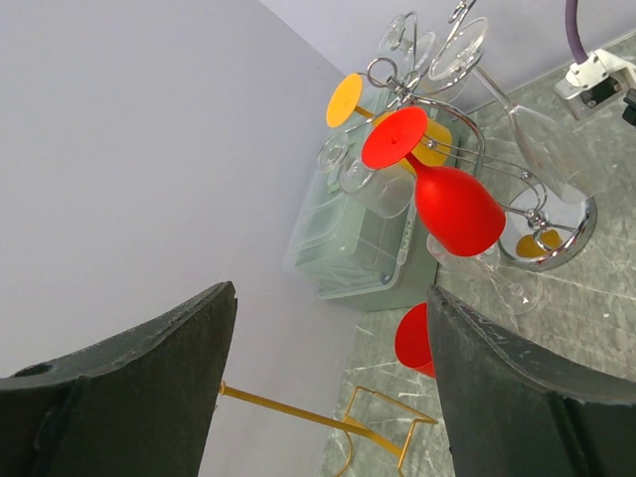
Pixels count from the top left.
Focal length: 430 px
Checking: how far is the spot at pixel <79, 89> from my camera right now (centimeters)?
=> 68.6
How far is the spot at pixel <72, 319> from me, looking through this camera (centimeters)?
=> 62.5
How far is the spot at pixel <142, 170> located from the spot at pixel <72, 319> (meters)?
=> 0.250
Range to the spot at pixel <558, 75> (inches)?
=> 29.6
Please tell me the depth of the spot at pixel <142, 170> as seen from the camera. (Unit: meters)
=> 0.714
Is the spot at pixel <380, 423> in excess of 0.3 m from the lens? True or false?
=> true
